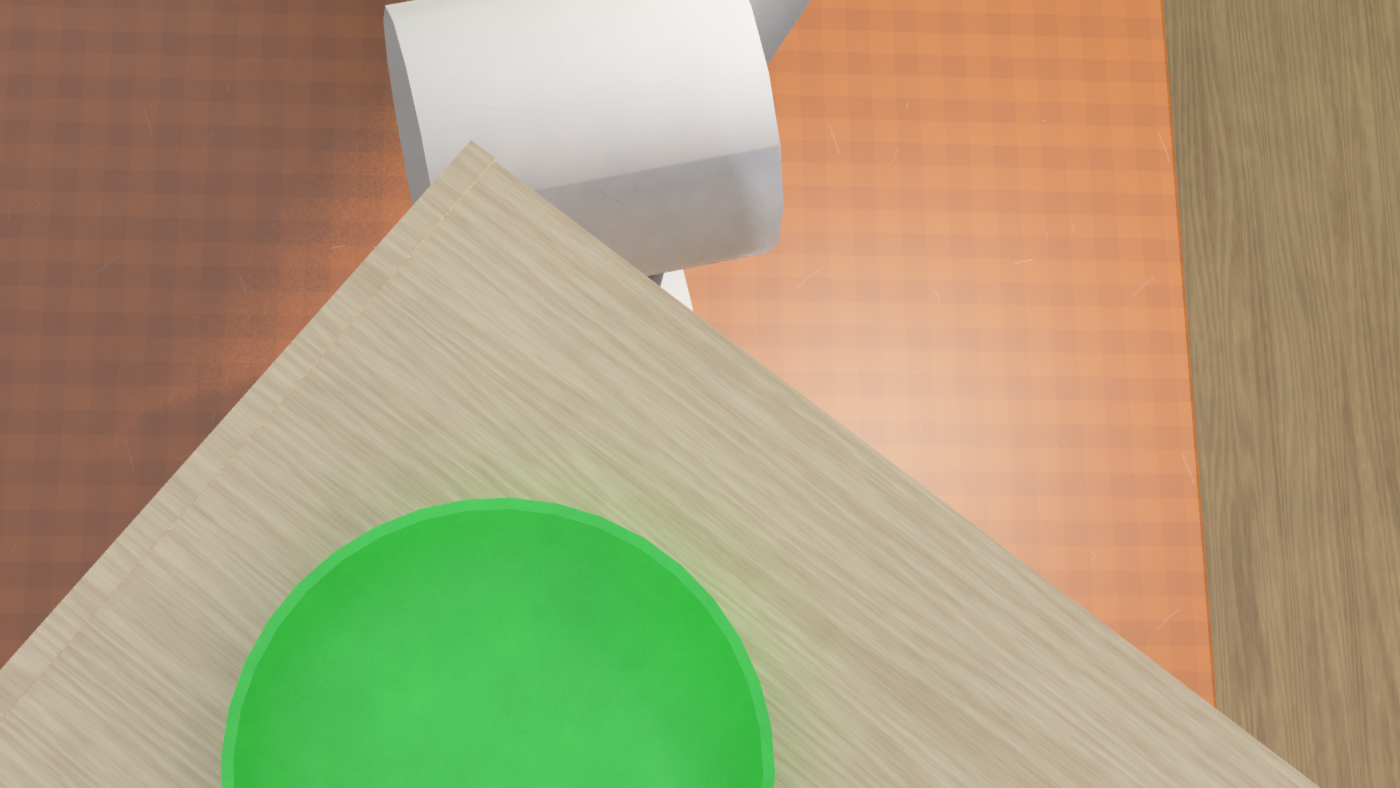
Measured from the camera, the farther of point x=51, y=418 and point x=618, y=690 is point x=51, y=418.
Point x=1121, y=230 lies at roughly 127 cm from the camera.
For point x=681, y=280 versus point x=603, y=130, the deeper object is point x=681, y=280.
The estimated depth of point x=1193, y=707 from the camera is 67 cm.
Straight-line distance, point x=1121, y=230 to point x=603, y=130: 52 cm.
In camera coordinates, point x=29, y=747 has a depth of 63 cm.
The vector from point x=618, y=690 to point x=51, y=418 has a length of 61 cm.
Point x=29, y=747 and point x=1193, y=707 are 30 cm apart.
